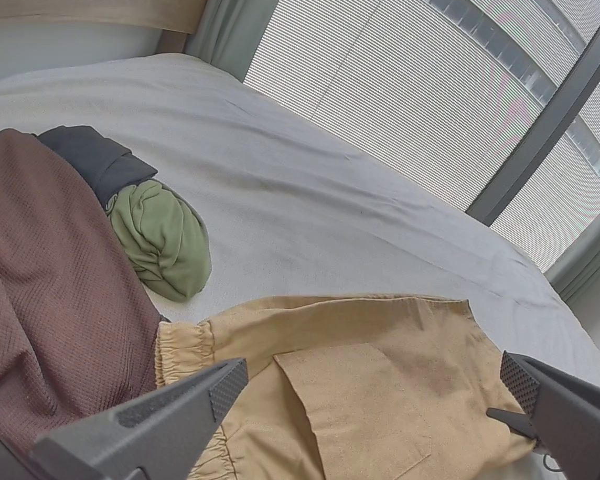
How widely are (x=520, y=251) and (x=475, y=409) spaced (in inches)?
52.60

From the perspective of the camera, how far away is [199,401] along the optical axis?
0.240 ft

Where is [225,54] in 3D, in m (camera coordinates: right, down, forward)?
(-0.321, -0.699, 0.932)

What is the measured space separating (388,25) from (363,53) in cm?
16.0

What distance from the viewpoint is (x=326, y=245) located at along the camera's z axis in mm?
414

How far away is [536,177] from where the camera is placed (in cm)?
103.1

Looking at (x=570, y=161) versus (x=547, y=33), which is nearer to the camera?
(x=547, y=33)

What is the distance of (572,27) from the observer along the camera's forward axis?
2.163ft

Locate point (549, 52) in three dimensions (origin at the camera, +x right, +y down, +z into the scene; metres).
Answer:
(1.157, -0.930, 0.771)

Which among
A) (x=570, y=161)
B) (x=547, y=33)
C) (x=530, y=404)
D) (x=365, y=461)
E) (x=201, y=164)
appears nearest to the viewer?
(x=530, y=404)

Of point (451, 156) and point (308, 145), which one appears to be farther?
point (451, 156)

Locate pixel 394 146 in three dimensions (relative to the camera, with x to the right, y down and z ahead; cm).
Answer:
(42.5, -44.0, 116.3)

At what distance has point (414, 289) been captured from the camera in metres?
0.42

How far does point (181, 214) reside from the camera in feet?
0.90

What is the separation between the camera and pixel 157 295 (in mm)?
246

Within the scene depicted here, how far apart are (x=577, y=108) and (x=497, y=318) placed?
4.091ft

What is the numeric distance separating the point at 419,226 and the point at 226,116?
56.0 centimetres

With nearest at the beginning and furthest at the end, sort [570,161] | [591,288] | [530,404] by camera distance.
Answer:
[530,404] → [570,161] → [591,288]

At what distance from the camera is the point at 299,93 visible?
1077mm

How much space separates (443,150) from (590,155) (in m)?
0.90

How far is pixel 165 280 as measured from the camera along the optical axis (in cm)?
24.6

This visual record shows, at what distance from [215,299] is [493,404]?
354 millimetres

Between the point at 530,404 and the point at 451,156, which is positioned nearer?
the point at 530,404
